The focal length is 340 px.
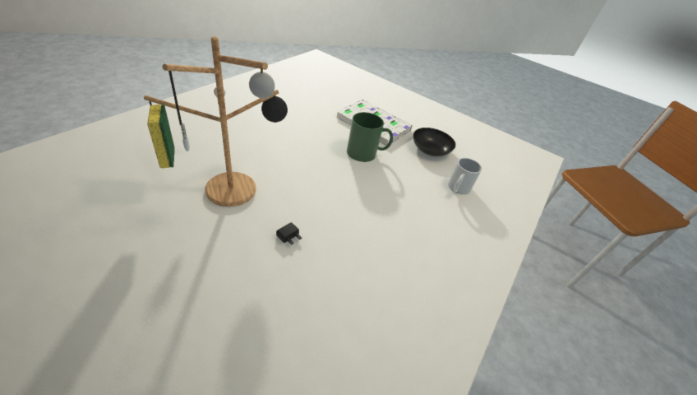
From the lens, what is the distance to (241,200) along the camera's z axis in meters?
0.793

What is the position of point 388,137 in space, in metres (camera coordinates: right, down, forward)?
(0.124, -0.188, 1.071)

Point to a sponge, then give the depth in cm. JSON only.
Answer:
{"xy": [161, 136], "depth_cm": 65.6}

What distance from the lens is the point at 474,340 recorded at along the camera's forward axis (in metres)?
0.642

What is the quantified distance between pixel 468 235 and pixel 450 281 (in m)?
0.156

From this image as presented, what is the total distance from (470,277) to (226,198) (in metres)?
0.574

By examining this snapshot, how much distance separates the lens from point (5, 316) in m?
0.550

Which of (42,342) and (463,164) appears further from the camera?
(463,164)

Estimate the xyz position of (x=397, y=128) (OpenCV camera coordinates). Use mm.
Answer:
(159, -223, 1116)

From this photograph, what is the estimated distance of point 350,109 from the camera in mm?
1160

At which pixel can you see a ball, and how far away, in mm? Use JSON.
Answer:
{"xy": [261, 85], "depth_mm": 559}

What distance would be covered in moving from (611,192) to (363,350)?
1685 millimetres

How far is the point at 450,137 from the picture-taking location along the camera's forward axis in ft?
3.604

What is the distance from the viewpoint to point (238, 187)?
2.699 ft

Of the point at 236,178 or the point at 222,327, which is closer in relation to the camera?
the point at 222,327

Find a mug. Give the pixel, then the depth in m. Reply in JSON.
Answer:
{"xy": [463, 176], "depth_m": 0.899}

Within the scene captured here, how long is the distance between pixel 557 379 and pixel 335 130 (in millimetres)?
1375

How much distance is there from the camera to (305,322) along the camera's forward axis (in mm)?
617

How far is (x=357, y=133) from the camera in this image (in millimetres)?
940

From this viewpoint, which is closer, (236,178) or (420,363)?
(420,363)
